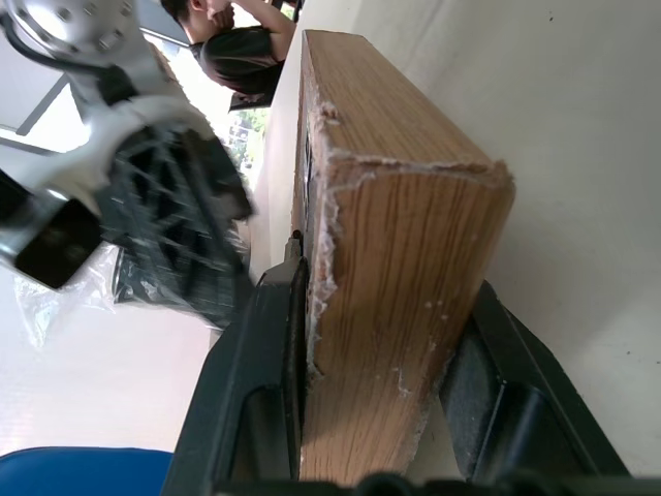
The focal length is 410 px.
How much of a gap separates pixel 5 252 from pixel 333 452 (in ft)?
0.50

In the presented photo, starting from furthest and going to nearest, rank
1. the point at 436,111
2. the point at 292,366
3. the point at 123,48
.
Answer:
the point at 123,48 > the point at 436,111 > the point at 292,366

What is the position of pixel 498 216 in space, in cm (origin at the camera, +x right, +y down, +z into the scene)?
(2.5, -0.5, 6.1)

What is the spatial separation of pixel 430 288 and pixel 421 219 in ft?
0.04

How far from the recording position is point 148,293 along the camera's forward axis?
0.43 meters

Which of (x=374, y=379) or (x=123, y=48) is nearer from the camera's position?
(x=374, y=379)

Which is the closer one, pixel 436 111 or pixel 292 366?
pixel 292 366

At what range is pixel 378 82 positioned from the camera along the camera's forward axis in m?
0.11

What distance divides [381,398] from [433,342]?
0.057 ft

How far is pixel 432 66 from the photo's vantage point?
0.17m

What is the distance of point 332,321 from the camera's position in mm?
66

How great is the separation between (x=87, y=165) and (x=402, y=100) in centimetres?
13.6

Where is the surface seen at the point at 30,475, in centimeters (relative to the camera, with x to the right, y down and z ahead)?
(-20.0, 15.2, 26.8)

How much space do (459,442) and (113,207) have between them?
152 millimetres

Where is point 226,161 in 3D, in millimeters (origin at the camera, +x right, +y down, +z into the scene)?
(-44, -37, 174)

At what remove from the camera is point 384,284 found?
0.06 m

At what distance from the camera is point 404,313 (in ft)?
0.22

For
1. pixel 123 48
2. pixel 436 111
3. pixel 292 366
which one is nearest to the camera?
pixel 292 366

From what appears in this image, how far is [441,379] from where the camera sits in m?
0.08

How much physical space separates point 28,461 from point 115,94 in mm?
256

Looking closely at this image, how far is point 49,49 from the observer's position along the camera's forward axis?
0.614ft

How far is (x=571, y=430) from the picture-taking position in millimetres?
60

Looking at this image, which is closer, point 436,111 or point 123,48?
point 436,111
